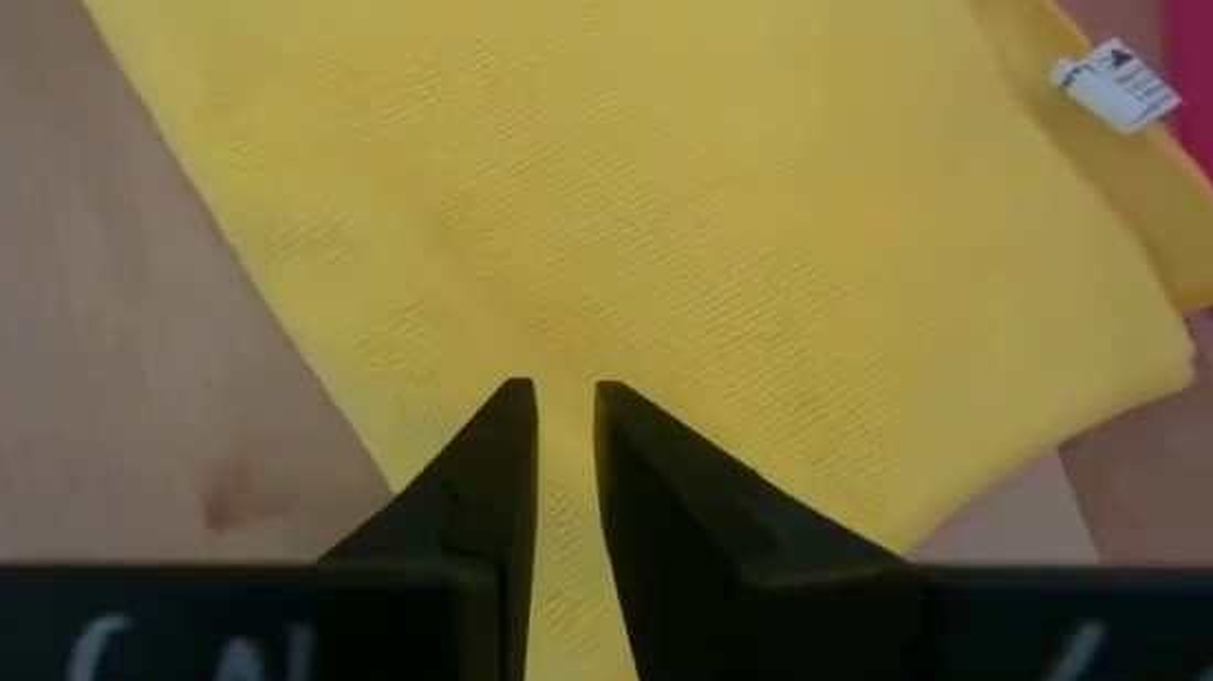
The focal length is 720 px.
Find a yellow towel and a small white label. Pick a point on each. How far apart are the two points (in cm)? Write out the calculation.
Yellow towel: at (651, 139), depth ≈ 16.6 cm
Small white label: at (1108, 80), depth ≈ 16.6 cm
Offset across the image ≈ 10.9 cm
Depth offset = 16.6 - 16.6 = 0.0 cm
Total distance = sqrt(offset across the image^2 + depth offset^2) = sqrt(10.9^2 + 0.0^2) = 10.9 cm
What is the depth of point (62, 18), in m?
0.16
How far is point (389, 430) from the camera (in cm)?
15.0
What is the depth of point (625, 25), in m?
0.17
